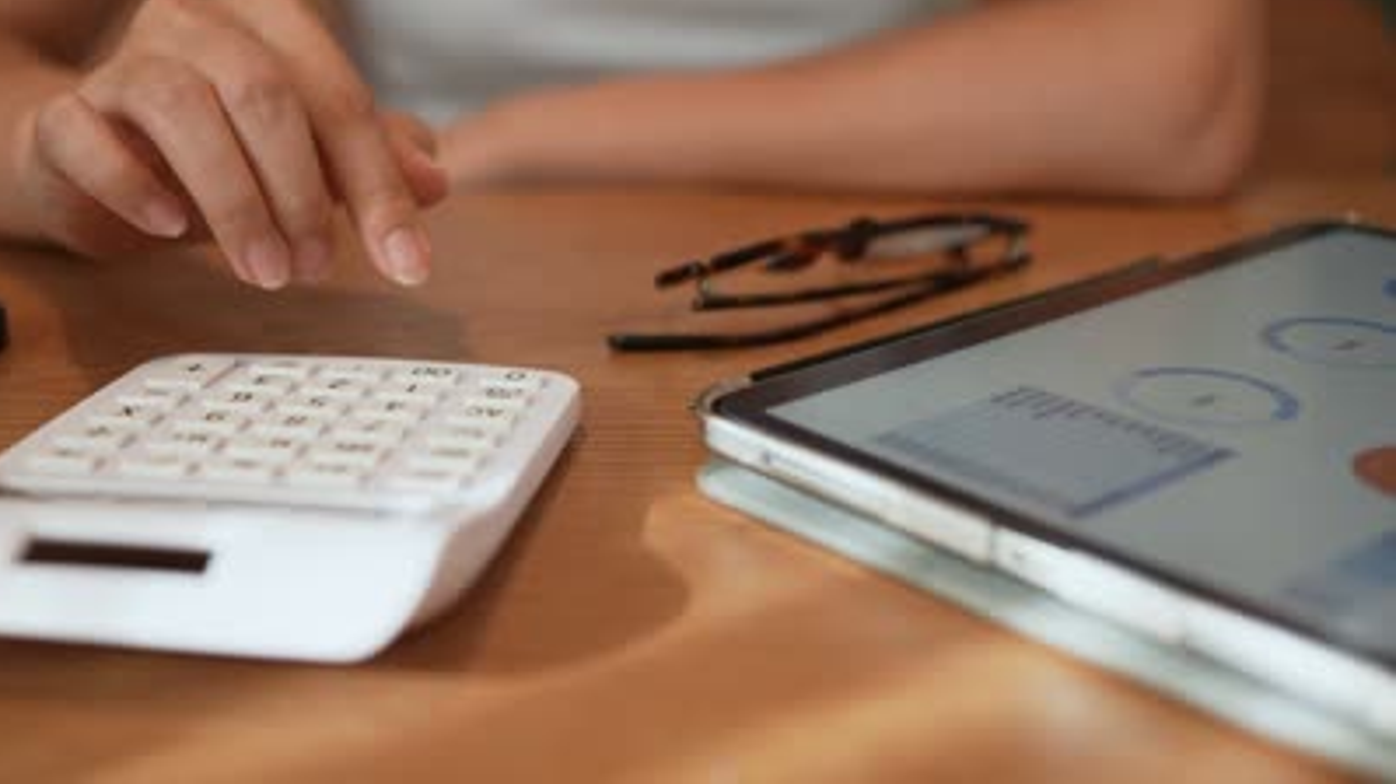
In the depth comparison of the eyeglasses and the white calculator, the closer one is the white calculator.
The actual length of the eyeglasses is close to 11 centimeters.
